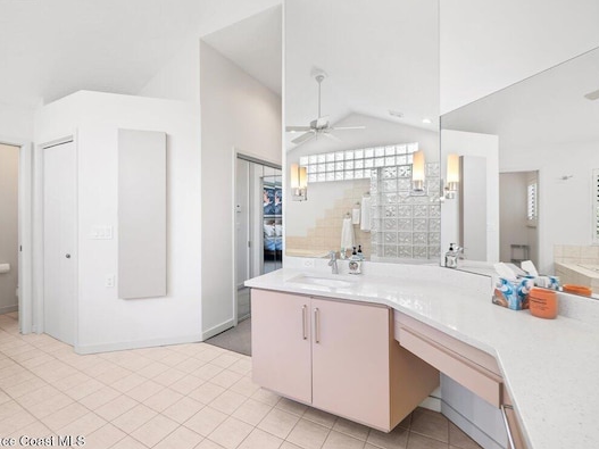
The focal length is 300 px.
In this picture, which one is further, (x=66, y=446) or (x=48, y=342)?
(x=48, y=342)

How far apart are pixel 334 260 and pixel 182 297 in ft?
5.46

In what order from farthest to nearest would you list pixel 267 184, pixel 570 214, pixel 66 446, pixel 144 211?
pixel 267 184, pixel 144 211, pixel 66 446, pixel 570 214

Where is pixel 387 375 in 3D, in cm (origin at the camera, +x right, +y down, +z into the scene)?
(45, 77, 153)

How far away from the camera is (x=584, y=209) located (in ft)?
4.01

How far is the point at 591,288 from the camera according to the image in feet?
4.05

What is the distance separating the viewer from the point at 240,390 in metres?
2.17

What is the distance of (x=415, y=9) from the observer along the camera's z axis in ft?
6.67

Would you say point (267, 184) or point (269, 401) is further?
point (267, 184)

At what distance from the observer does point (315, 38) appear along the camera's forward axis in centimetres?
232

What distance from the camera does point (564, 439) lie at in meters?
0.56

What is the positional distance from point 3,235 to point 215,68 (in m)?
3.57

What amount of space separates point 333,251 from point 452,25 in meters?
1.71

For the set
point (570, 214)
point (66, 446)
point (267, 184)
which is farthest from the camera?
point (267, 184)

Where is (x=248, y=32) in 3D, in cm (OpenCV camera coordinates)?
(-51, -190, 289)

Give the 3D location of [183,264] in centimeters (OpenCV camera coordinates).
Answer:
(-116, 40, 295)

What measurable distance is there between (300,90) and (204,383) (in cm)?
242

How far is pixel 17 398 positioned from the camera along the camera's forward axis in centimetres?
207

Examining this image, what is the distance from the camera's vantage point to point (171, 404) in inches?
79.4

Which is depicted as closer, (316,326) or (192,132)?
(316,326)

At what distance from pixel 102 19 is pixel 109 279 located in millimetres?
2432

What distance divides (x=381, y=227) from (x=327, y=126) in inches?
34.8

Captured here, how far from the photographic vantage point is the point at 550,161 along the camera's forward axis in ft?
4.35
